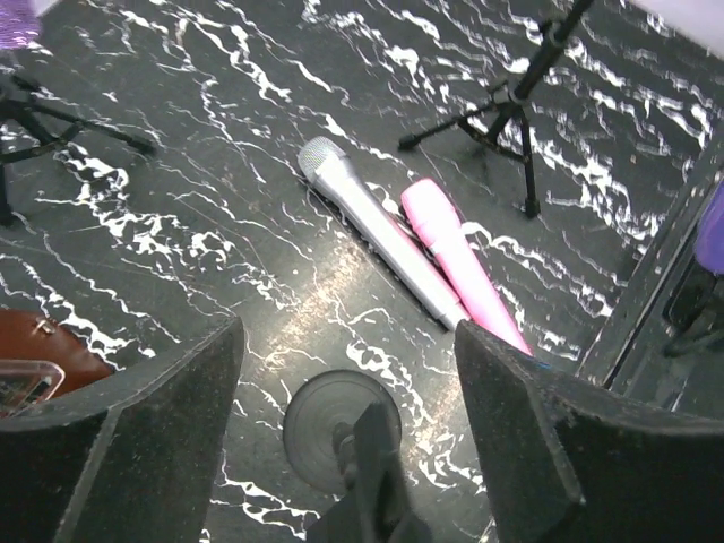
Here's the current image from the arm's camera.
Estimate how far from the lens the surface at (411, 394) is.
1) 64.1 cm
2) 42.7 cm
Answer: 2
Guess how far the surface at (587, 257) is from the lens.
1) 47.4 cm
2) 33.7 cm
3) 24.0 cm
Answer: 1
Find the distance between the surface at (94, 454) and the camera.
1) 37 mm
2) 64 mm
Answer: 2
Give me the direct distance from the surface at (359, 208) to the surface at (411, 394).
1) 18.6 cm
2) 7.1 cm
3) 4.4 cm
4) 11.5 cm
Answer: 1
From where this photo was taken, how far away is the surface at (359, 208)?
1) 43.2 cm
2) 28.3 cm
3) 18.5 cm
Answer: 1
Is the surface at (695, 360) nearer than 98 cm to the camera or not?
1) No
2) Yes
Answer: 2
